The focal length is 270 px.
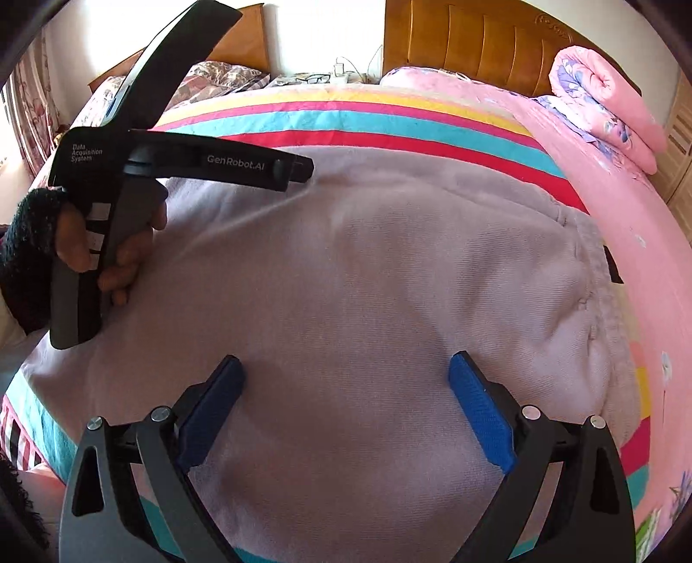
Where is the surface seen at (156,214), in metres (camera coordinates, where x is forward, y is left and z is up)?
(0.125, 0.114, 0.042)

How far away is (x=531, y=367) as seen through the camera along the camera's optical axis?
0.092 meters

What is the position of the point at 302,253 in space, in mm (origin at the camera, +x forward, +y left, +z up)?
(129, 23, 16)

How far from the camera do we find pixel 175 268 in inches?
5.23

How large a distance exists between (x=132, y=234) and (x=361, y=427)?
0.155 m

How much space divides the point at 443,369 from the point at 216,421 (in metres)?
0.090

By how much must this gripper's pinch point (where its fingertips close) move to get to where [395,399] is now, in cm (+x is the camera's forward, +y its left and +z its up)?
(-3.3, -1.7, -0.8)

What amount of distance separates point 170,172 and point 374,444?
136mm

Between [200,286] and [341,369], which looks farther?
[200,286]

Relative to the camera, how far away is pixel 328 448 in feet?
0.289

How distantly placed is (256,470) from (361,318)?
7.8 centimetres

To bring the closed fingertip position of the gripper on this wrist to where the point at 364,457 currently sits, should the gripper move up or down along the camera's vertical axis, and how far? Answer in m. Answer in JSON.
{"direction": "down", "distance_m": 0.027}

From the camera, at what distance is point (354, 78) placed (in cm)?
98.8

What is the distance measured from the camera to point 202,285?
0.126 m

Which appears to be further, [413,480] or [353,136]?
[353,136]

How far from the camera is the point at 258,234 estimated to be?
0.140m

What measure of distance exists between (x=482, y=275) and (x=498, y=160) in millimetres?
207

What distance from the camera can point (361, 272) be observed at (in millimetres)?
119

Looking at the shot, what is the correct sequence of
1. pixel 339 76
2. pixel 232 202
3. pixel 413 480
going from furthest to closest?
pixel 339 76, pixel 232 202, pixel 413 480

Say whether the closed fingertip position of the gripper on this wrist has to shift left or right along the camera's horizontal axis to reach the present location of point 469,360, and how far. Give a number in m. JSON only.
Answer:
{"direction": "right", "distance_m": 0.046}

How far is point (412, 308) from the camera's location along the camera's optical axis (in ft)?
0.363

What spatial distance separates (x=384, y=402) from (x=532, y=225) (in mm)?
126

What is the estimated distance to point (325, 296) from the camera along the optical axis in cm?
11.8

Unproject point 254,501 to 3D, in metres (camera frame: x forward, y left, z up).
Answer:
(0.074, 0.037, -0.085)

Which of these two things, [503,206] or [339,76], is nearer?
[503,206]

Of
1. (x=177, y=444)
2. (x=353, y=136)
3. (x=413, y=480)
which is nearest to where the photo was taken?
(x=177, y=444)

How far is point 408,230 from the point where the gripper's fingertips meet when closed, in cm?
7.0
